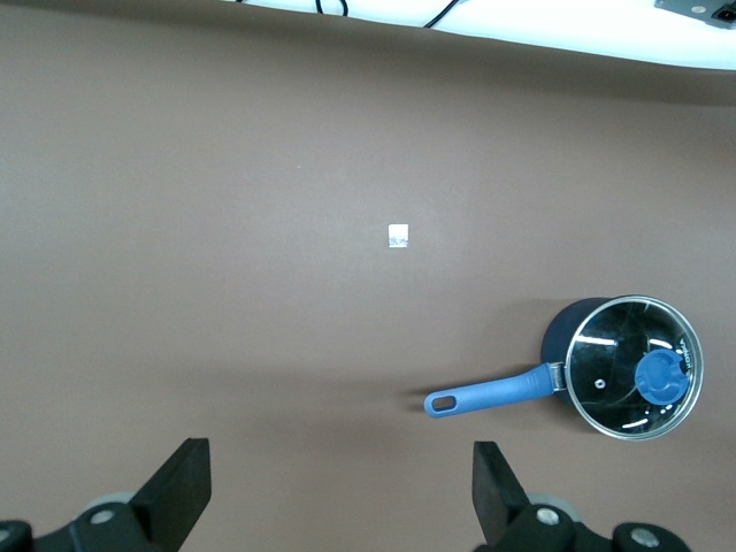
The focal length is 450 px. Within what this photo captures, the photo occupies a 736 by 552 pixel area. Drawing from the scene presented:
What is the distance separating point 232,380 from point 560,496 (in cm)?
46.7

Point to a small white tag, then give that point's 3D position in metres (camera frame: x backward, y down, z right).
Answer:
(398, 238), at (-0.592, -0.056, 0.036)

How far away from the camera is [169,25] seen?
1.889 feet

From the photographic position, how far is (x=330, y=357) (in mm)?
585

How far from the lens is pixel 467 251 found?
1.959 ft

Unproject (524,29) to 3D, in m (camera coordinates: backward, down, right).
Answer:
(-0.604, -0.344, 0.210)

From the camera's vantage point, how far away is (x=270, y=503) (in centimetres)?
57.8

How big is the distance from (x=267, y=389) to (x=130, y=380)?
0.576 feet

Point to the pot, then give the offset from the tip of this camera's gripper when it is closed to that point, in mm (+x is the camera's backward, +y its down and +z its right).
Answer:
(566, 335), offset (-374, 3, 246)

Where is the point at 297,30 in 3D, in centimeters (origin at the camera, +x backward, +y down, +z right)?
(-58.6, -33.2, -9.8)

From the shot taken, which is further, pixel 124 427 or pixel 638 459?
pixel 638 459

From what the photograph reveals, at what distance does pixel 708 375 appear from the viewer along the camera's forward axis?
24.22 inches

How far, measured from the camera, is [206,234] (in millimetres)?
578

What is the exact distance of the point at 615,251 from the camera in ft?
1.999

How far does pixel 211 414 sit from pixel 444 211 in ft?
1.332

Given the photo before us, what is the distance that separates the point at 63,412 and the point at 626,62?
0.884 meters

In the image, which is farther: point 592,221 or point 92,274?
point 592,221

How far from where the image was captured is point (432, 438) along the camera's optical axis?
0.591m
